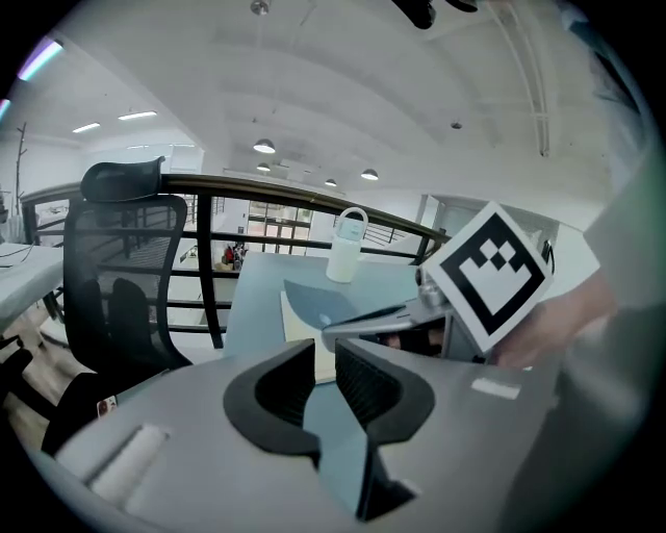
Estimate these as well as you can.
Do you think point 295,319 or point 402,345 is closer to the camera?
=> point 402,345
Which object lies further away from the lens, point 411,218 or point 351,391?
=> point 411,218
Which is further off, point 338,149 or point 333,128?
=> point 338,149
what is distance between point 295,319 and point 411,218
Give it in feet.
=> 16.6
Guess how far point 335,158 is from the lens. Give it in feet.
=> 16.0
